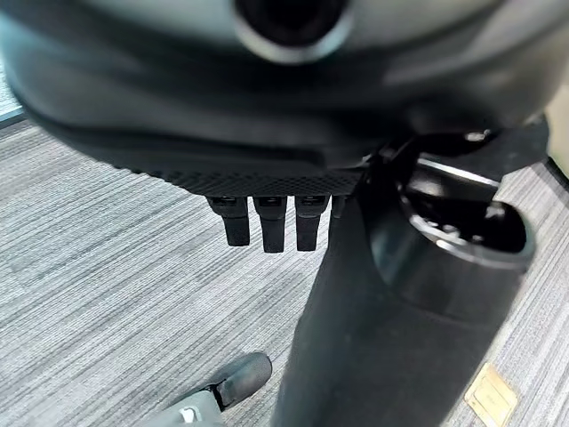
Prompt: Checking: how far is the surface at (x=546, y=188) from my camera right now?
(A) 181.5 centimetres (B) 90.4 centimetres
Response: (B)

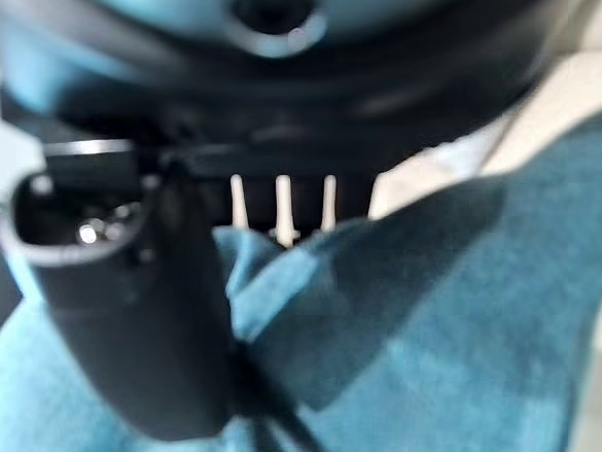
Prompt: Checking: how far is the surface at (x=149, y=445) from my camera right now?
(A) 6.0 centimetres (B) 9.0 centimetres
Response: (B)

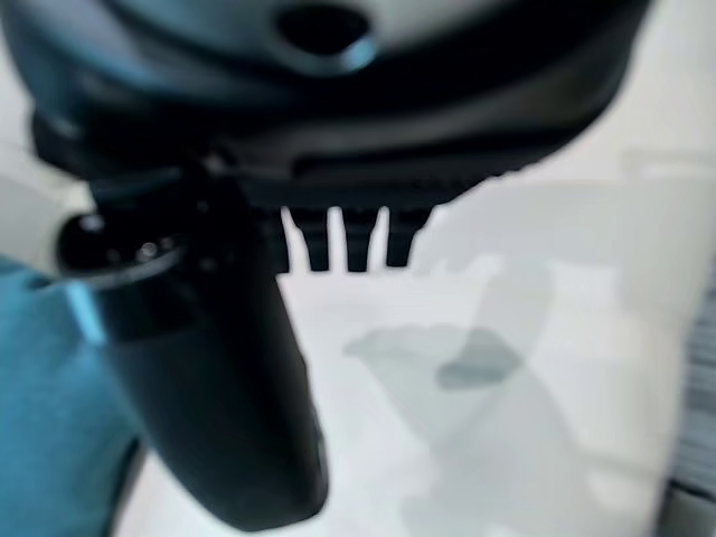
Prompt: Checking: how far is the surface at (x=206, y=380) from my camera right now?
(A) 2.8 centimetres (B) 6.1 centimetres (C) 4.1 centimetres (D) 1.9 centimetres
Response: (B)

